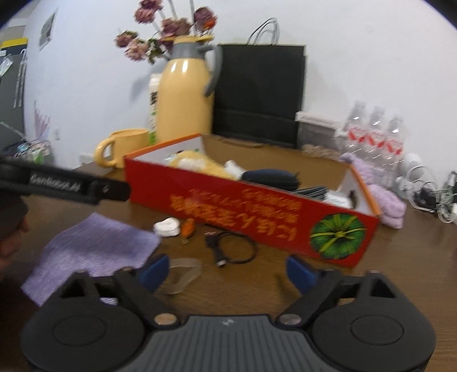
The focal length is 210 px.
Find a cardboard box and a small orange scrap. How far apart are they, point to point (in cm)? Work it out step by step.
Cardboard box: at (314, 229), depth ≈ 20.2 cm
Small orange scrap: at (188, 229), depth ≈ 23.6 cm
Gap in the image plane ≈ 13.3 cm
Depth gap = 23.6 − 20.2 = 3.4 cm
Total distance = √(gap in the image plane² + depth gap²) = √(13.3² + 3.4²) = 13.7 cm
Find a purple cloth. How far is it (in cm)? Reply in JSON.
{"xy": [100, 244], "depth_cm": 18.7}
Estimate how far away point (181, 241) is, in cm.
22.8
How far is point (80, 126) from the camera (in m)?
0.978
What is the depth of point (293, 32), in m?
0.450
